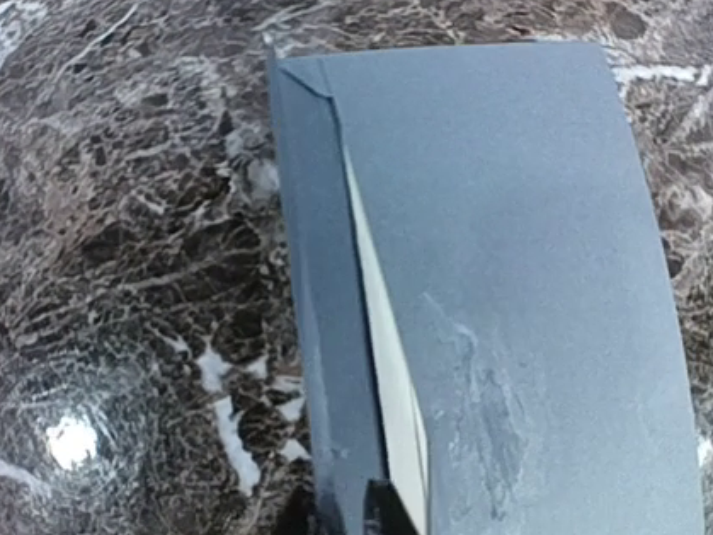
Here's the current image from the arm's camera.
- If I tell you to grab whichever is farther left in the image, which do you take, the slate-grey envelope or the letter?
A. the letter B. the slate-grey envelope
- A.
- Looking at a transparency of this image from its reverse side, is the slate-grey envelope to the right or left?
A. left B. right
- A.
